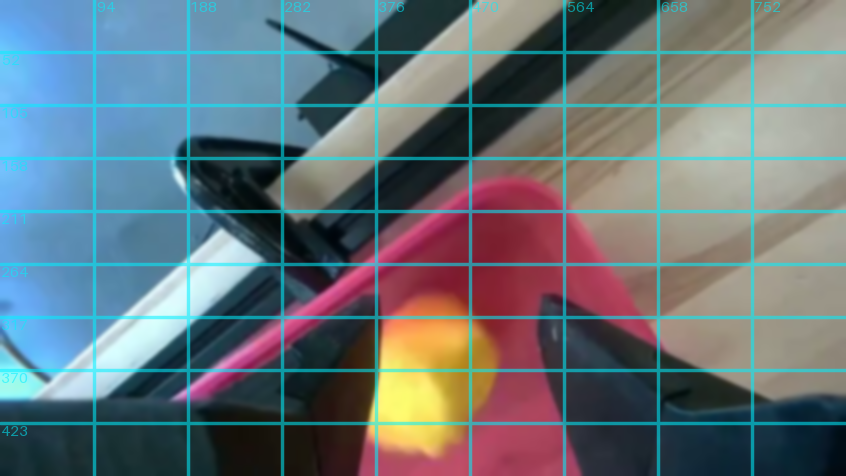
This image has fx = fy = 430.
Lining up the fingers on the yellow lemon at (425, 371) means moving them 10 mm to the left and 31 mm down.
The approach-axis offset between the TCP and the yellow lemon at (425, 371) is 19 mm.
